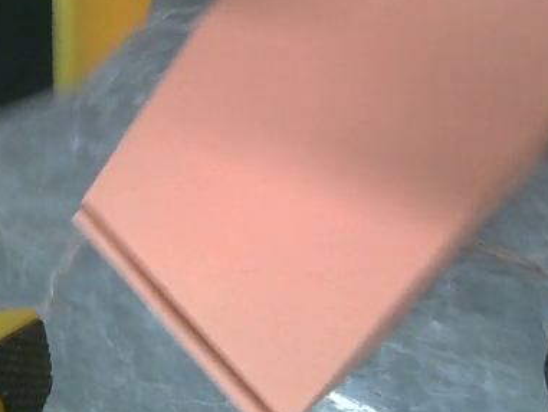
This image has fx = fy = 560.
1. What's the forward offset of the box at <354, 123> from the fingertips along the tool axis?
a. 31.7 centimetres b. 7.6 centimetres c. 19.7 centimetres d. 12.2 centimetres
b
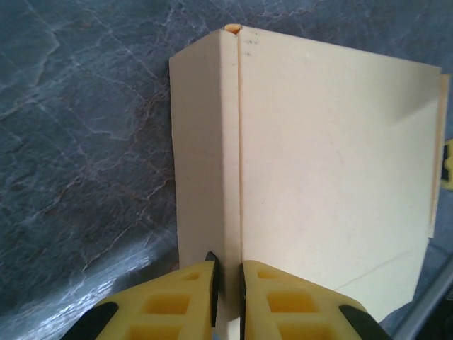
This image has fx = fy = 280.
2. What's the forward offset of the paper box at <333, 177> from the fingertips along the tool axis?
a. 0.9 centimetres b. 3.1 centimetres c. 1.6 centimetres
b
